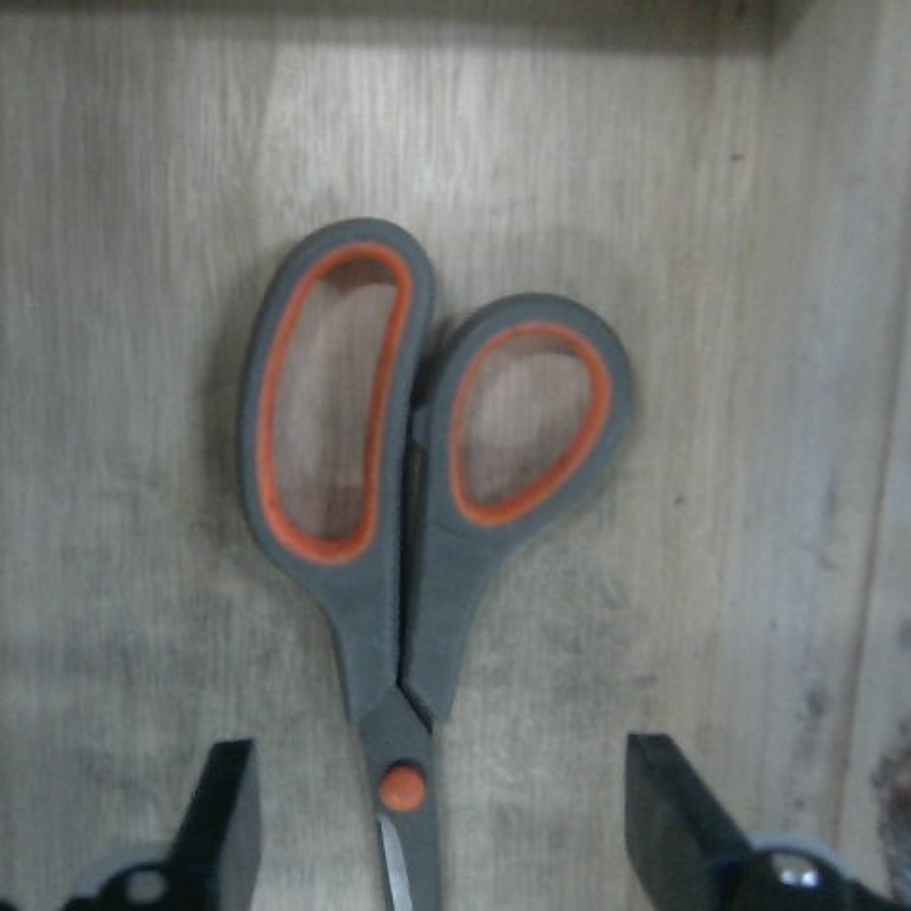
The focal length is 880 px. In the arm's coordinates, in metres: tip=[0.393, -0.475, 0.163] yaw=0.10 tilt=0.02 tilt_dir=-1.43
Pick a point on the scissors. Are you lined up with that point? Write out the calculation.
Scissors: pixel (401, 621)
Where the gripper would land: (429, 708)
Gap right in the picture ~ -0.006 m
Gap up in the picture ~ 0.020 m
Picture right, in the arm's axes = (cos(yaw), sin(yaw)) = (cos(0.10), sin(0.10)) = (0.995, 0.100)
Picture up, in the arm's axes = (-sin(yaw), cos(yaw)) = (-0.100, 0.995)
Move = gap right * picture right + gap up * picture up = -0.006 * (0.995, 0.100) + 0.020 * (-0.100, 0.995) = (-0.008, 0.019) m
New position = tip + move = (0.393, -0.475) + (-0.008, 0.019) = (0.385, -0.456) m
Distance to move = sqrt((-0.008)**2 + 0.019**2) = 0.021 m
Lined up (within 0.02 m)? 0.021 >= 0.02, so no
